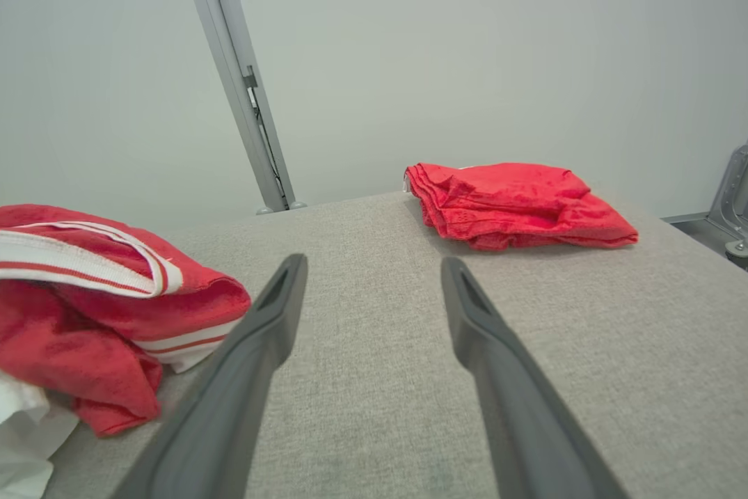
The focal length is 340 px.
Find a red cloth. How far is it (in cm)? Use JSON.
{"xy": [502, 206], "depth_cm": 25.9}
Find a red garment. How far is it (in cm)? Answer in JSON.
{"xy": [88, 305], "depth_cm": 16.3}
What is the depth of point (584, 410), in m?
0.163
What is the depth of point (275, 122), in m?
0.605
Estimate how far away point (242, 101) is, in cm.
58.6
